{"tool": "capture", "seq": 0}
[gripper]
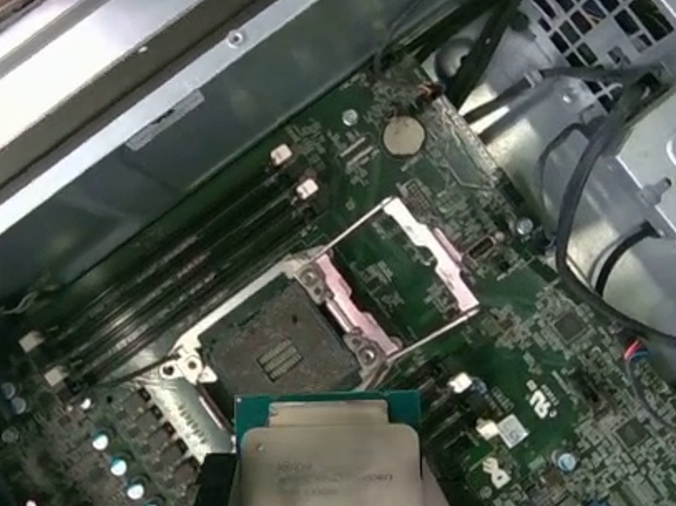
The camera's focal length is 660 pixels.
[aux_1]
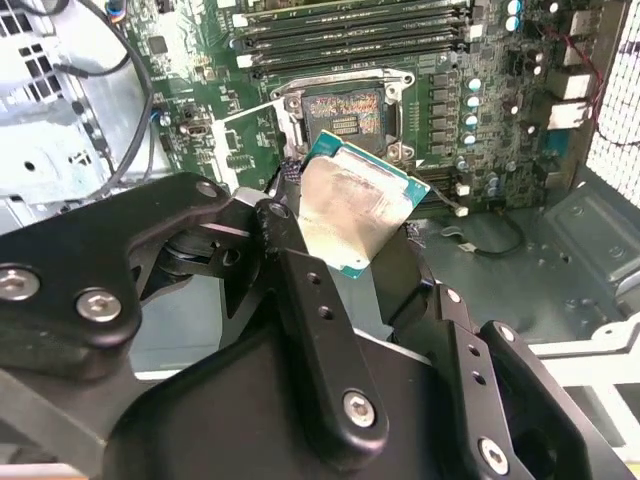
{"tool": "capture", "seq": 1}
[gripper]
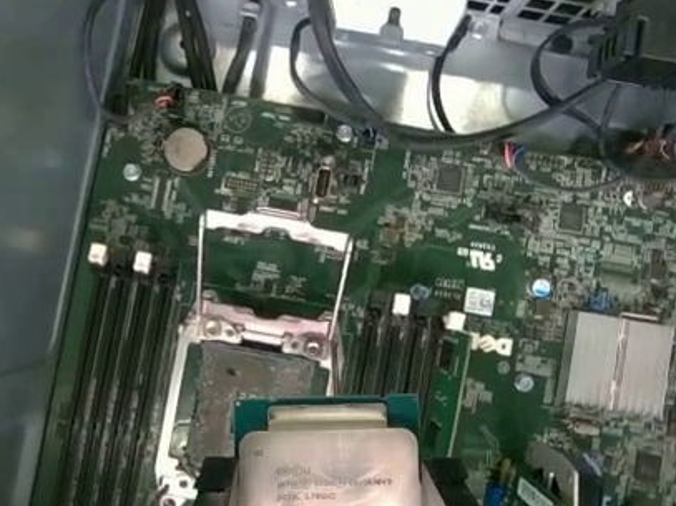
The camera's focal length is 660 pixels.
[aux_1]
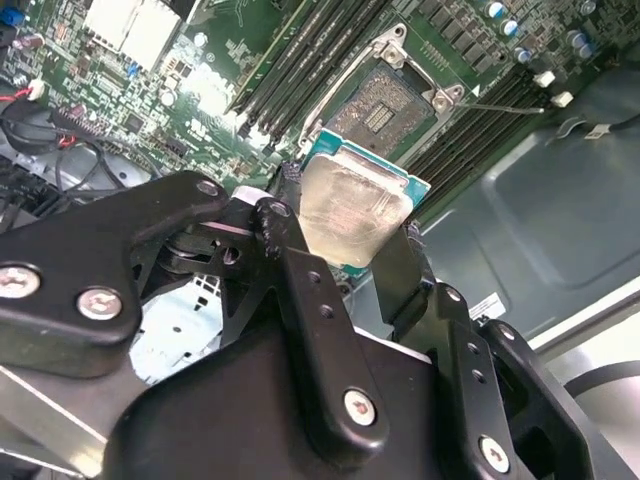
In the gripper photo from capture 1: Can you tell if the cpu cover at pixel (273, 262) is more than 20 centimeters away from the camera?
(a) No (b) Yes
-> b
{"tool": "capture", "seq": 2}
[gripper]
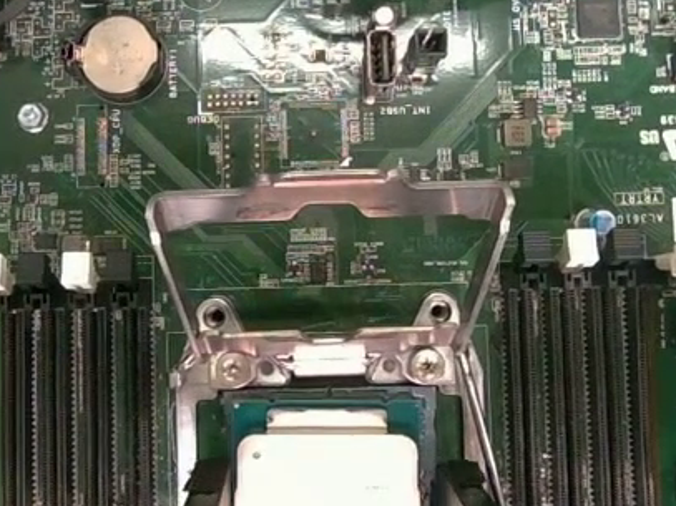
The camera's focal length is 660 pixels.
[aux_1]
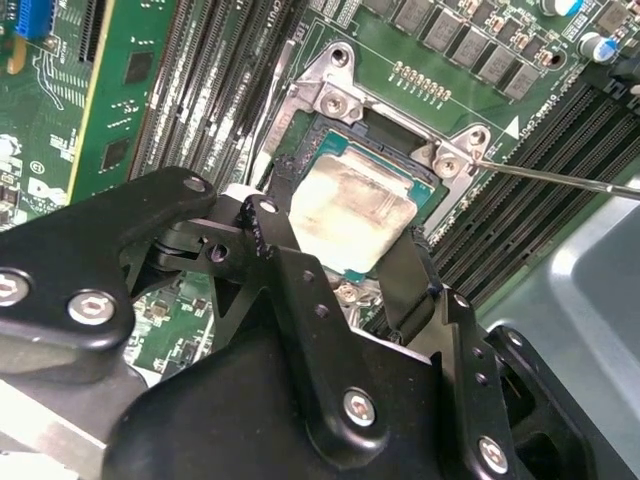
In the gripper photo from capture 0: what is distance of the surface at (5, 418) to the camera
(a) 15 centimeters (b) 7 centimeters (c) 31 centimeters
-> c
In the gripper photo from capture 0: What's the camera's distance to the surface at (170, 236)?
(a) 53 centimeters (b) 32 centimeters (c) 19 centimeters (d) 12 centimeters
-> b
